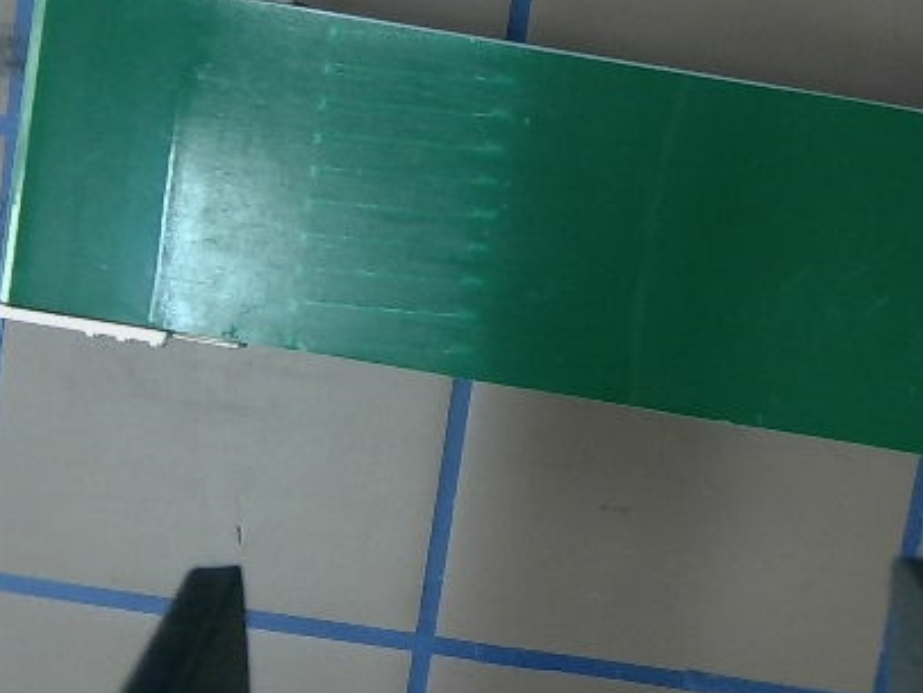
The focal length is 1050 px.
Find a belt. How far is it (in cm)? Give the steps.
Pixel: (655, 251)
Endpoints: (591, 399), (644, 67)
Size in the image = √((644 − 591)² + (399 − 67)²) = 336 px
Real size ≈ 14.6 cm
Depth = focal length × real size / size in the image = 1050 × 14.6 / 336 = 45.6 cm
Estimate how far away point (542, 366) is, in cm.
45.8
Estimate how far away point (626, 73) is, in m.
0.447
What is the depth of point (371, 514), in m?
0.542
